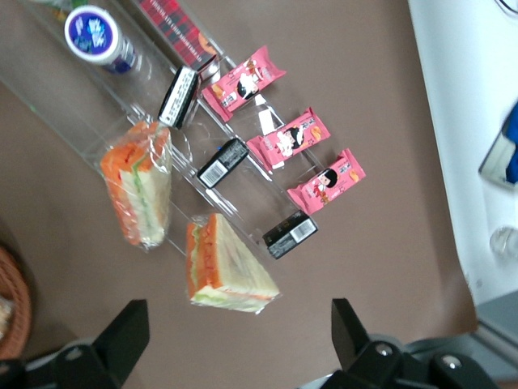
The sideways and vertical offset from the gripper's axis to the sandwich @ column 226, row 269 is 0.03 meters left and 0.04 meters down.
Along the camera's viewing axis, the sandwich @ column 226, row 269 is 0.32 meters out.
